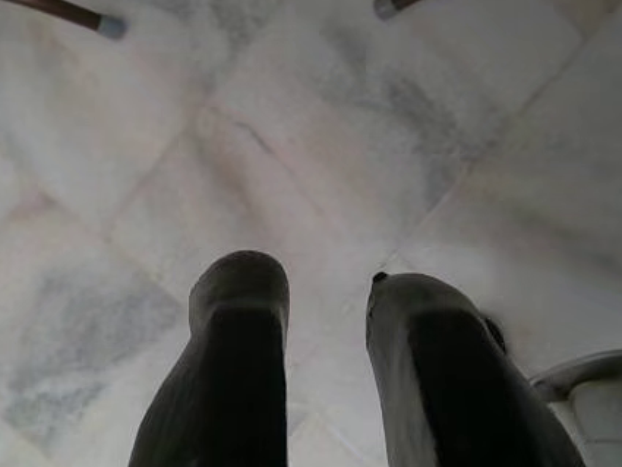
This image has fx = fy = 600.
Q1. Depth to the pale marble floor at (22, 169), please.
A1. Looks like 75.2 centimeters.

Q2. Are the camera and the spot at pixel (502, 229) separated by more than 49 centimeters?
A2. Yes.

Q3. Let me know the depth of the spot at pixel (120, 218).
A3. 72.7 centimeters from the camera.

Q4. Checking: how far is the spot at pixel (593, 404) from my camera right now?
A4. It's 27.0 centimeters away.

Q5. What's the straight distance from the pale marble floor at (22, 169) over to the spot at pixel (120, 218)?
A5. Looks like 15.4 centimeters.

Q6. From where this photo was taken, how far away is the spot at pixel (186, 232)?
A6. I'd say 71.5 centimeters.

